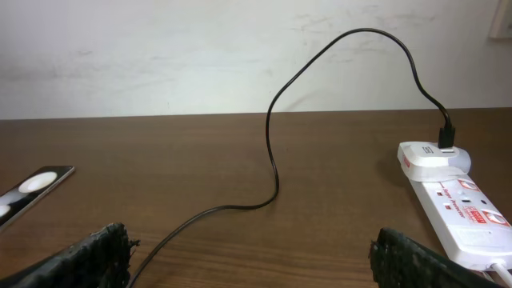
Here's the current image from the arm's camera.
- Give the lateral move that would center the gripper on the white adapter at (472, 226). (in centimetres)
- 22.0 cm right
- From this vantage point, how far off is the white adapter at (472, 226) (centimetres)?
- roughly 26.0 cm
